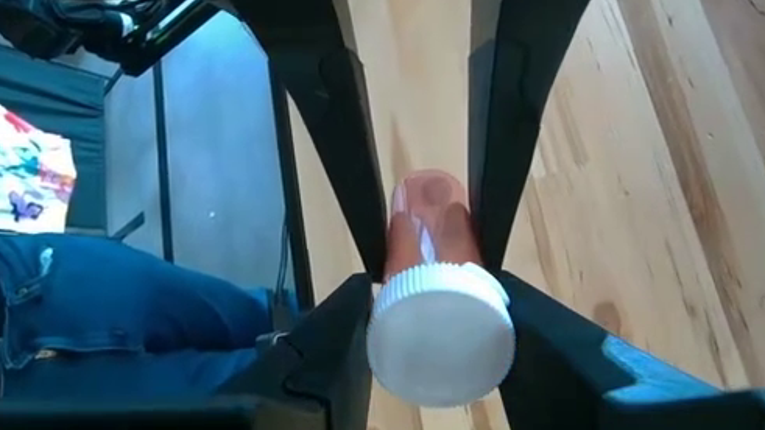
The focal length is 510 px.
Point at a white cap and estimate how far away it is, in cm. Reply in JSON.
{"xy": [441, 332], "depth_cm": 8.6}
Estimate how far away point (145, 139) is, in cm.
213.4
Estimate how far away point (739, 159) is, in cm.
29.6
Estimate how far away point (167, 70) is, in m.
2.112
